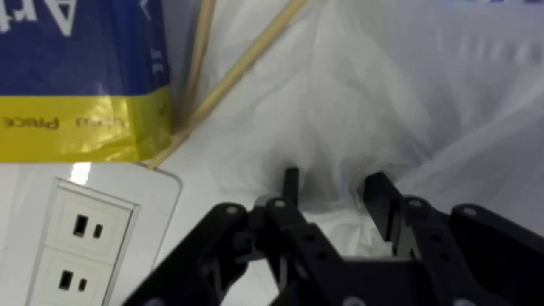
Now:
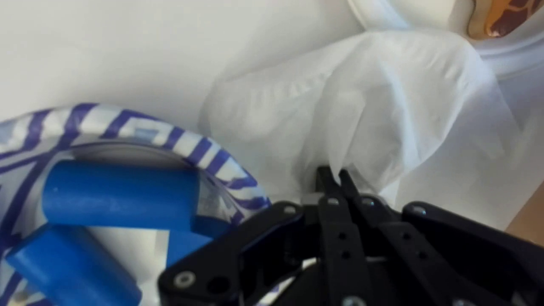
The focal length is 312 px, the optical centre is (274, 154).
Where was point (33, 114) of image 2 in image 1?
out of view
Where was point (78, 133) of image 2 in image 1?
out of view
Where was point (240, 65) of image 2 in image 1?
out of view
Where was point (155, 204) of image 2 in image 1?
out of view
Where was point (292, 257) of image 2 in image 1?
on the gripper
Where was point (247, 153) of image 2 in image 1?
out of view
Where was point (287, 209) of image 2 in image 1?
on the gripper
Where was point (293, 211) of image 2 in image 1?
on the gripper
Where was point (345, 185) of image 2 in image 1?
on the gripper
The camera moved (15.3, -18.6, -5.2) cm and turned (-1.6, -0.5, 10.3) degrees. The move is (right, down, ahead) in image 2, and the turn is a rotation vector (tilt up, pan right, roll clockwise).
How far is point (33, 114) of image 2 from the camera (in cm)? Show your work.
Match in image 1: out of view, so can't triangulate
Depth ≈ 11.4 cm
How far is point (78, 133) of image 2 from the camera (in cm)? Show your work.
Match in image 1: out of view, so can't triangulate
Depth ≈ 11.8 cm
